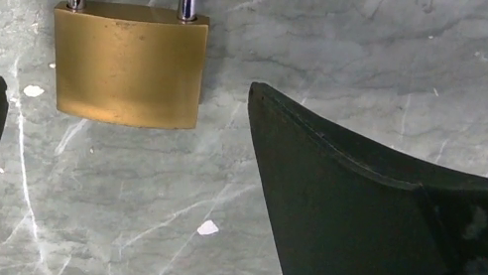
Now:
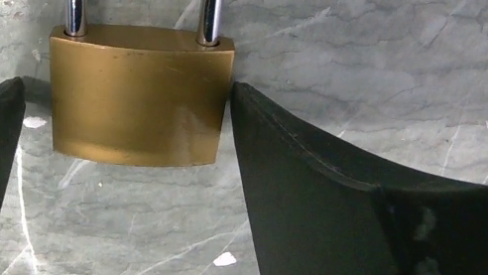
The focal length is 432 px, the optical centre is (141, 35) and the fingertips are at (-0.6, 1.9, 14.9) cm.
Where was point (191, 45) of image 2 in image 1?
[171, 19]
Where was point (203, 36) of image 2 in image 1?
[183, 11]
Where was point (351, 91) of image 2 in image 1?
[308, 61]
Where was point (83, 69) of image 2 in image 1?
[81, 37]
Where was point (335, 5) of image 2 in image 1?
out of view
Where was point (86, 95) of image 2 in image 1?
[83, 60]
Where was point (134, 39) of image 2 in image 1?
[120, 12]
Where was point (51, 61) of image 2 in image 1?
[54, 30]
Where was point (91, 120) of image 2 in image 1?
[87, 84]
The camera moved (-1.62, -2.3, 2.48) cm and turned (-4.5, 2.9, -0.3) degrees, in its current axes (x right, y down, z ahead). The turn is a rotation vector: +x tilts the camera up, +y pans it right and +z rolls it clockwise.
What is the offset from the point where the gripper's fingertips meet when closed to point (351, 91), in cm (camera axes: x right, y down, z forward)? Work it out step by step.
Match in image 1: (308, 61)
Lens distortion: small
Without the rotation = (308, 61) rotated by (4.5, -2.9, 0.3) degrees = (283, 28)
Disparity in x = 283 - 351 = -68 px
Pixels from centre = 283 - 141 = 142 px
Depth = (focal length * move right - pixels from centre * move ahead) / disparity = (432 * (-1.62) - 142 * 2.48) / (-68) = (-699.84 - 352.16) / (-68) = -1052 / (-68) = 15.5 cm
Right of the camera = (x - centre x) * depth / focal length = (351 - 141) * 15.5 / 432 = 7.5 cm
Down from the camera = (y - centre y) * depth / focal length = (91 - 35) * 15.5 / 432 = 2.0 cm
Offset = (right, down, depth) - fingertips = (7.5, 2.0, 15.5) - (-0.6, 1.9, 14.9) = (8.1, 0.1, 0.6) cm
Between the fingers? no
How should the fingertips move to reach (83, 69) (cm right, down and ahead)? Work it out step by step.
Match in image 1: (81, 37)
Lens distortion: small
Without the rotation = (81, 37) rotated by (4.5, -2.9, 0.3) degrees = (58, 3)
Disparity in y = 3 - 69 = -66 px
Pixels from centre = 3 - 35 = -32 px
Depth = (focal length * move down - pixels from centre * move ahead) / disparity = (432 * (-2.3) - (-32) * 2.48) / (-66) = (-993.6 - (-79.36)) / (-66) = -914.24 / (-66) = 13.9 cm
Right of the camera = (x - centre x) * depth / focal length = (83 - 141) * 13.9 / 432 = -1.9 cm
Down from the camera = (y - centre y) * depth / focal length = (69 - 35) * 13.9 / 432 = 1.1 cm
Offset = (right, down, depth) - fingertips = (-1.9, 1.1, 13.9) - (-0.6, 1.9, 14.9) = (-1.3, -0.8, -1.0) cm
Between the fingers? maybe
